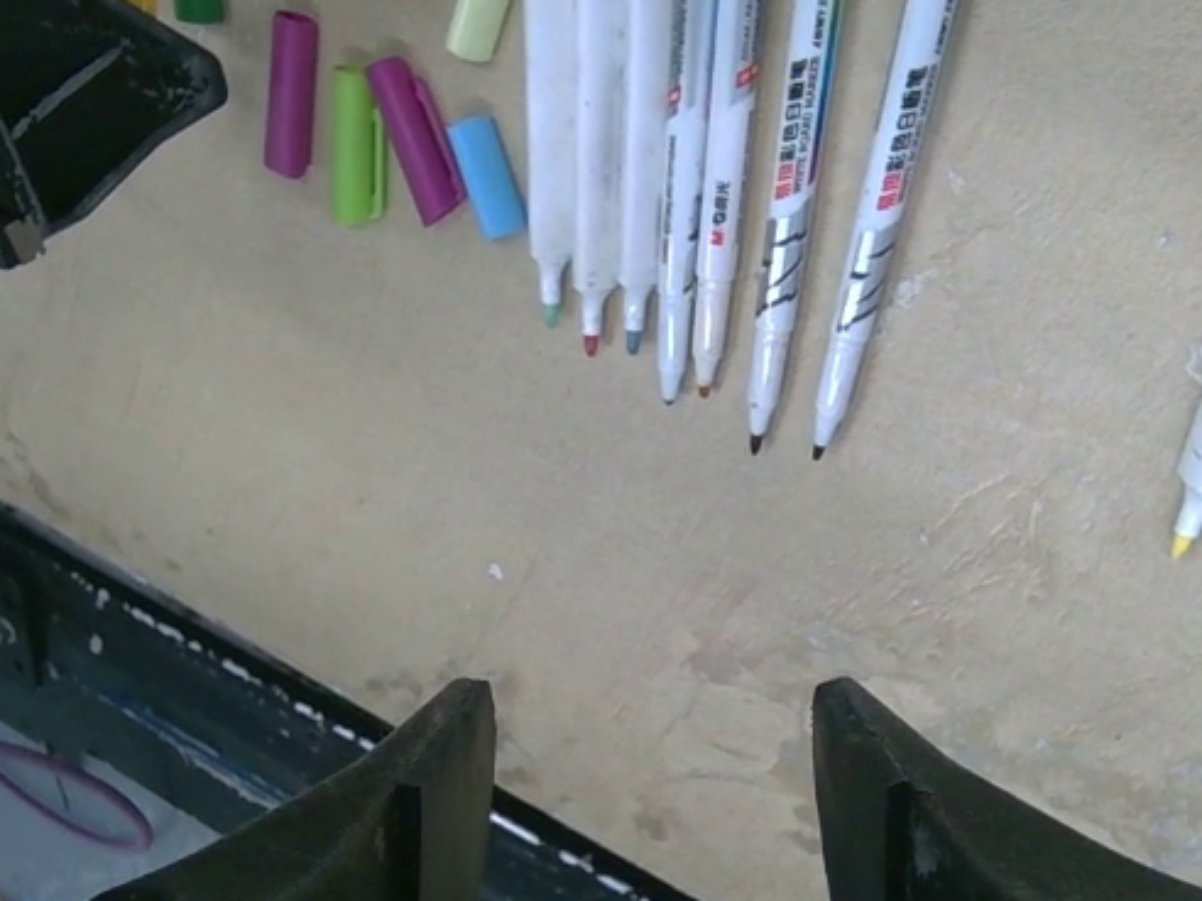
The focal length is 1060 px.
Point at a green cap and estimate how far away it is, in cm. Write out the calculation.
Position in the image: (358, 128)
Edges: (358, 69), (358, 224)
Apparent size = 224 − 69 = 155 px
Actual size ≈ 4.0 cm
Depth = focal length × actual size ÷ apparent size = 1060 × 4.0 ÷ 155 = 27.4 cm
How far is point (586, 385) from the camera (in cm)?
30.3
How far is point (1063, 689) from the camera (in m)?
0.284
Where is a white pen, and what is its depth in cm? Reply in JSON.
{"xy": [921, 42], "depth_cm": 21.6}
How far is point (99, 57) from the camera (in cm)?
24.5
